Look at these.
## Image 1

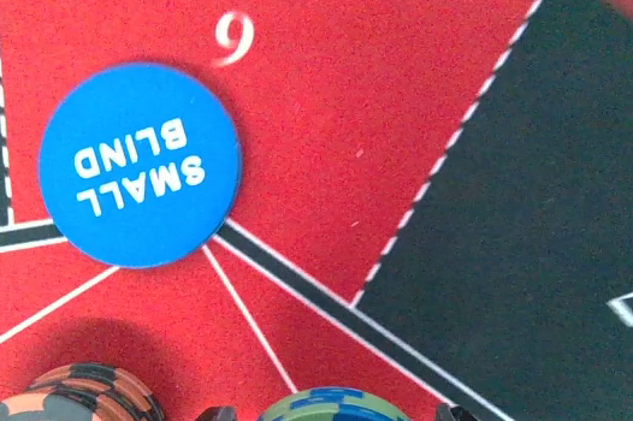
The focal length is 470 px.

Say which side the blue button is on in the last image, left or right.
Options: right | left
left
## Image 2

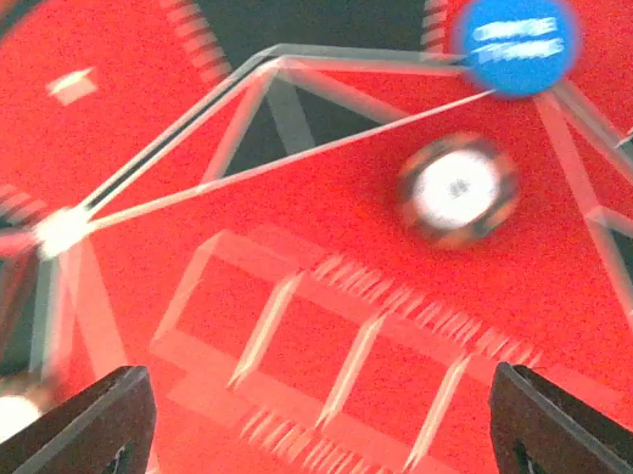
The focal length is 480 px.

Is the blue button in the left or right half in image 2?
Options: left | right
right
